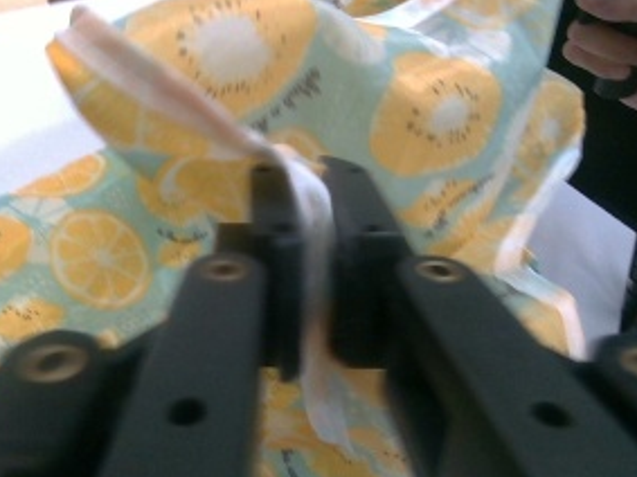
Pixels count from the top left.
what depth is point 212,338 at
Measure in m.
It's about 0.063 m away.

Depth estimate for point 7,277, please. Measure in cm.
Estimated at 19.7 cm.

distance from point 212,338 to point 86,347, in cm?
Estimated: 1.7 cm.

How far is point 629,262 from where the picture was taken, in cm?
Estimated at 48.5 cm.

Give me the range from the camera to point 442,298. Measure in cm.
7.3 cm, roughly.

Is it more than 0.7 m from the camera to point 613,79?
No

